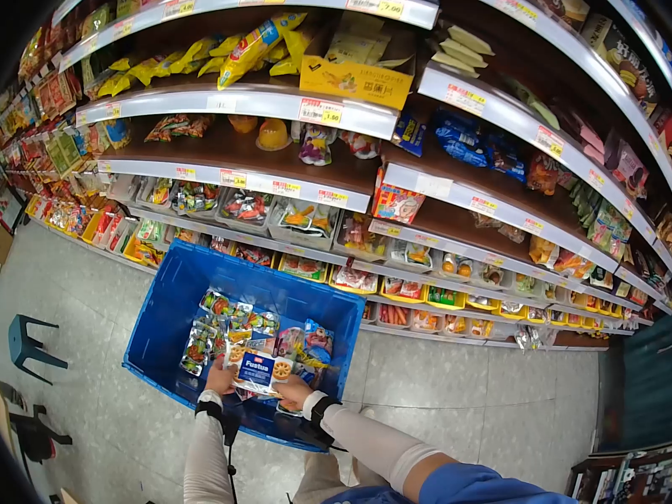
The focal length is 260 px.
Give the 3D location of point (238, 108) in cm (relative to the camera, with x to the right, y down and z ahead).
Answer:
(-17.6, -25.2, 37.9)

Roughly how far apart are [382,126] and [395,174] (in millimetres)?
107

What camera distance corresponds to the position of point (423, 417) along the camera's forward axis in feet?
3.678

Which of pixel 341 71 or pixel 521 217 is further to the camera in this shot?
pixel 521 217

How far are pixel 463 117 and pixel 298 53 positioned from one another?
1.491 ft

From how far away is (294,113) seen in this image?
0.380 metres

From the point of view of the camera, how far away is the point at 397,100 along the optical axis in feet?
1.198

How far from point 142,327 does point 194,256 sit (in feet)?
0.999

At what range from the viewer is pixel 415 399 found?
3.829 feet

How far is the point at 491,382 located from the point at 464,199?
1376mm

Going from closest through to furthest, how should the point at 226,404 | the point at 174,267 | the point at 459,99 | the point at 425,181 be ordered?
the point at 459,99 → the point at 425,181 → the point at 226,404 → the point at 174,267

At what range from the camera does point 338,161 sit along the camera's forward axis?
0.602m

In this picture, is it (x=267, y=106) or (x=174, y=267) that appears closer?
(x=267, y=106)

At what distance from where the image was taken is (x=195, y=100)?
375 mm

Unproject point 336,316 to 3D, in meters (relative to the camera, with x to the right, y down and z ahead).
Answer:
(-0.001, 0.195, 0.769)

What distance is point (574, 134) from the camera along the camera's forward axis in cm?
32.9

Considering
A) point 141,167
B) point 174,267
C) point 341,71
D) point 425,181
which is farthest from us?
point 174,267

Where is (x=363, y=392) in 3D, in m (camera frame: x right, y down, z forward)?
(0.131, 0.716, 1.167)

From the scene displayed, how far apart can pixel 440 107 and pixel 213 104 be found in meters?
0.540

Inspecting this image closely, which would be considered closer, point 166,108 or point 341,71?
point 341,71

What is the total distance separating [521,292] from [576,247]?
0.311m

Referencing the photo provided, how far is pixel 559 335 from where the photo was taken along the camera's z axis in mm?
1225

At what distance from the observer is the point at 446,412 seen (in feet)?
3.750
